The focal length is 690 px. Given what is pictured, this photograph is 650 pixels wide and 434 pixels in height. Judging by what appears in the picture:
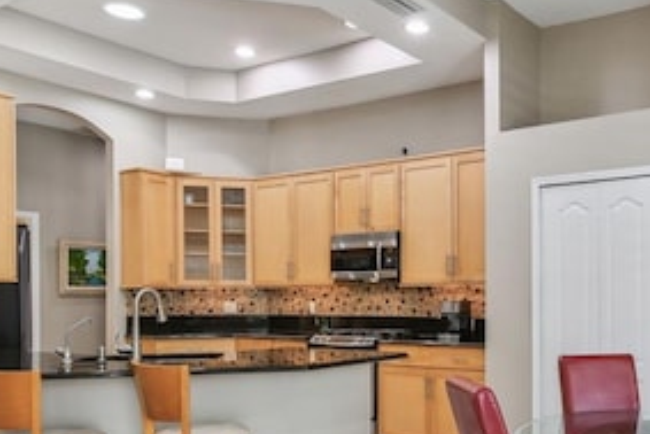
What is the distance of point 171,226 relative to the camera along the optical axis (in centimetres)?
709

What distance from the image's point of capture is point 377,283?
6215 millimetres

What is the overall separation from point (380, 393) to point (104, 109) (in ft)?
12.0

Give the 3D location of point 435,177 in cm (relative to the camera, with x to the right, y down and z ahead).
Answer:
(91, -31, 558)

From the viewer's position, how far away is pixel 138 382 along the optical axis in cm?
331

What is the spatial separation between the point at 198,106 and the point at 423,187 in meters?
2.50

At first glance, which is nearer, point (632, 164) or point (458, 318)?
point (632, 164)

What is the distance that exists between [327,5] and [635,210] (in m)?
2.26

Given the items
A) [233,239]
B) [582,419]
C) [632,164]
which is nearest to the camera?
[582,419]

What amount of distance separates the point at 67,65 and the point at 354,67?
2199 millimetres

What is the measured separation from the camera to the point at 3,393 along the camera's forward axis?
10.3 ft

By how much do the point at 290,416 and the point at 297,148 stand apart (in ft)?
13.4

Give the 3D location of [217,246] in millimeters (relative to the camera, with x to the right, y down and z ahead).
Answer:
(-975, 320, 7096)

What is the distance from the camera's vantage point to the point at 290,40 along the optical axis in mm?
6061

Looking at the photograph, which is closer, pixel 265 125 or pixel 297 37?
pixel 297 37

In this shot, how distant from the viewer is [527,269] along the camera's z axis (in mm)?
4512

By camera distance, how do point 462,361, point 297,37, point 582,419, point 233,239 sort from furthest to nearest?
1. point 233,239
2. point 297,37
3. point 462,361
4. point 582,419

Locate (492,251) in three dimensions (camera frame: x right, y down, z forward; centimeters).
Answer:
(118, 24, 472)

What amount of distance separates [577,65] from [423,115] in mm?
1652

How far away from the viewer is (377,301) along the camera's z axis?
641cm

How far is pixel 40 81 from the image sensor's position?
654 cm

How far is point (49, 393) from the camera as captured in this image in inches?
141

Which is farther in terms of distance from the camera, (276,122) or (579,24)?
(276,122)
